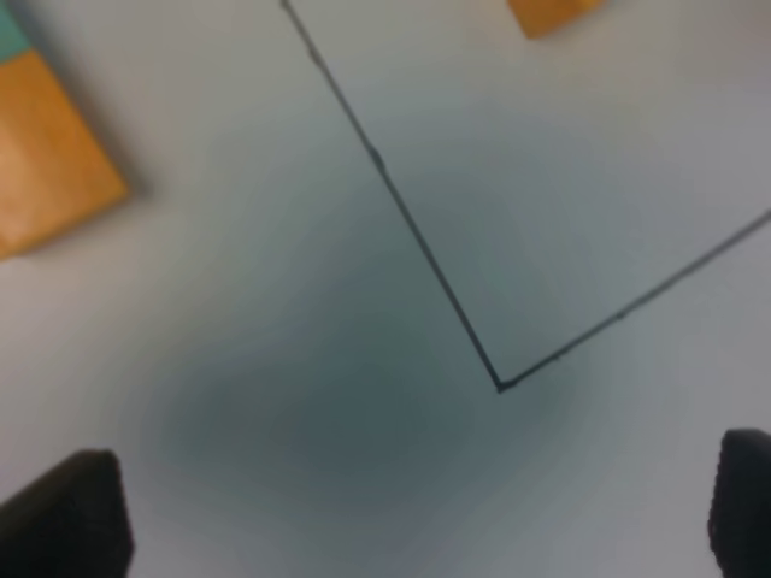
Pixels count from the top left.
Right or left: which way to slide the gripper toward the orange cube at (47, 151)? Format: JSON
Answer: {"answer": "left"}
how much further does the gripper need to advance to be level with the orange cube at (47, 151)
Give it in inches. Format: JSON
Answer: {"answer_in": 3.6}
